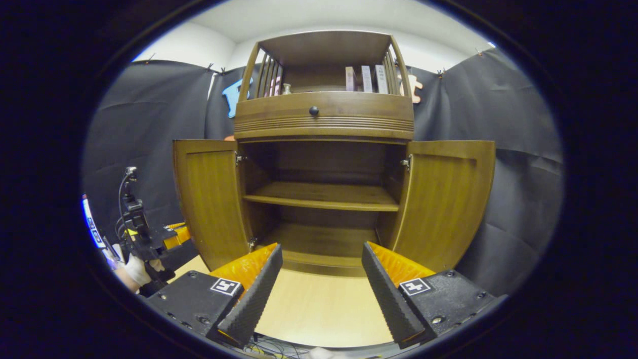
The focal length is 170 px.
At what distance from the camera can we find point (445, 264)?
180mm

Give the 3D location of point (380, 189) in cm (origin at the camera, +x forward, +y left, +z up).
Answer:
(68.0, -27.5, -4.8)

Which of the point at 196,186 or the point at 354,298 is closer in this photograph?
the point at 196,186

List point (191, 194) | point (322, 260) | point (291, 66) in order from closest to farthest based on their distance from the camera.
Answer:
point (191, 194), point (322, 260), point (291, 66)

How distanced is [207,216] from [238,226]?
0.526 ft

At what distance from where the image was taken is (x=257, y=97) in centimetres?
55.2

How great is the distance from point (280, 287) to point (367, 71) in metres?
1.083

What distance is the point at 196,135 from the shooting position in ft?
2.787

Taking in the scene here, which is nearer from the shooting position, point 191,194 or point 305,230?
point 191,194

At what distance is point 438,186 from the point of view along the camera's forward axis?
0.830 ft

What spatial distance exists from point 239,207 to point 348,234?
0.570 m

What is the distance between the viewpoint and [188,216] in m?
0.281

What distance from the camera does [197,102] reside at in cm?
78.4

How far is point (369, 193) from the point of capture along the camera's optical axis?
24.19 inches

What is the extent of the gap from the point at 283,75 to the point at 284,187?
72.4 centimetres

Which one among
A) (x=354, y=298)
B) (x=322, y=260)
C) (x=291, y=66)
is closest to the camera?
(x=354, y=298)

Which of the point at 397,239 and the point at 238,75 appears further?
the point at 238,75

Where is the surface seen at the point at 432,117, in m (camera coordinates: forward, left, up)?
(0.828, -0.776, 0.492)

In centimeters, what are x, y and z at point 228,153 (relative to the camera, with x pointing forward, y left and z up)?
(43.2, 27.6, 9.1)

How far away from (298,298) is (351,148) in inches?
30.74

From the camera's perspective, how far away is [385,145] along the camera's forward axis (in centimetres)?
73.3

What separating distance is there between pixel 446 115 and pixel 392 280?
1283mm

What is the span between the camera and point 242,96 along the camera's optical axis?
0.456 metres
